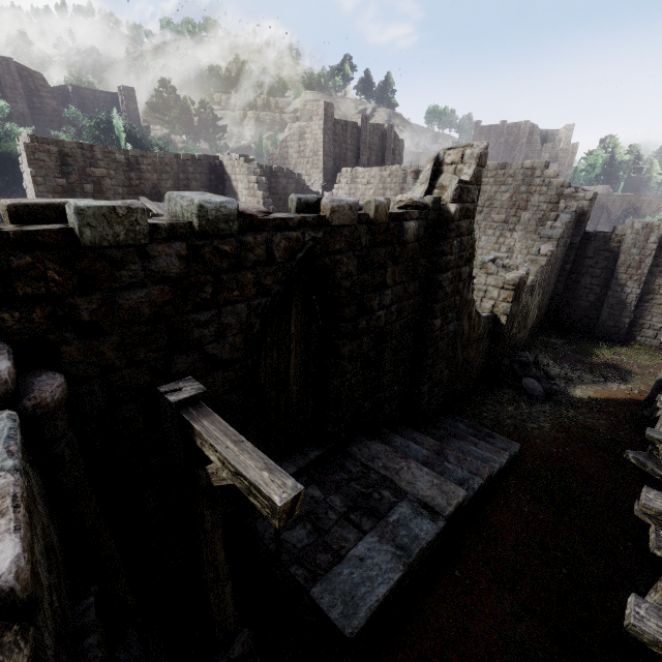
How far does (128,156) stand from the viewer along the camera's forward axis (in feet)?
62.3

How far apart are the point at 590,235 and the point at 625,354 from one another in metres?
6.62

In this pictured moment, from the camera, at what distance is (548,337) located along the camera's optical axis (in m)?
18.5

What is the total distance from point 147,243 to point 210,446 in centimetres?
197

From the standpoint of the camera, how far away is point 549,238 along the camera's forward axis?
16.0 m

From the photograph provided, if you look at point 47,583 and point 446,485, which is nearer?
point 47,583

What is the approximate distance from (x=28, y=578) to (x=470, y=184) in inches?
322

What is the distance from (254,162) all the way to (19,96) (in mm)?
27030

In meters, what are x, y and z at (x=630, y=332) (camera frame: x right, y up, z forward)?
(16.82, -0.09, 18.59)

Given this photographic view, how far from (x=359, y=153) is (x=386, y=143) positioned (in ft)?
14.7

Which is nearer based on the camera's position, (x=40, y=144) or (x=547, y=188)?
(x=40, y=144)

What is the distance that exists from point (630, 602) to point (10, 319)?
22.4 ft

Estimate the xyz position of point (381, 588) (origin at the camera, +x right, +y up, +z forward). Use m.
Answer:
(0.68, -3.51, 4.52)

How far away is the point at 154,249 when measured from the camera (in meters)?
3.18

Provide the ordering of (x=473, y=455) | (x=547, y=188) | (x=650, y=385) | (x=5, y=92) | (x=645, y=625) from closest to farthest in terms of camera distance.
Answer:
1. (x=645, y=625)
2. (x=473, y=455)
3. (x=650, y=385)
4. (x=547, y=188)
5. (x=5, y=92)

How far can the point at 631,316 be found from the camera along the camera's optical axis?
18016 millimetres

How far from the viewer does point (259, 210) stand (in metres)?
4.00

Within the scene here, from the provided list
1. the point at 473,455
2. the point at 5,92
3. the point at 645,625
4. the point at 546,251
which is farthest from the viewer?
the point at 5,92

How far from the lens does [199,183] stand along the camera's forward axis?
2214 centimetres

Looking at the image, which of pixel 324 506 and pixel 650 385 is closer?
pixel 324 506

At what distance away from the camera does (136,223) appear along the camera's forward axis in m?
2.93

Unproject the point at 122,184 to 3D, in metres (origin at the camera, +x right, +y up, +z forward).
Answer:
(-12.05, 8.46, 19.14)

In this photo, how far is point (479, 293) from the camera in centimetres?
1228
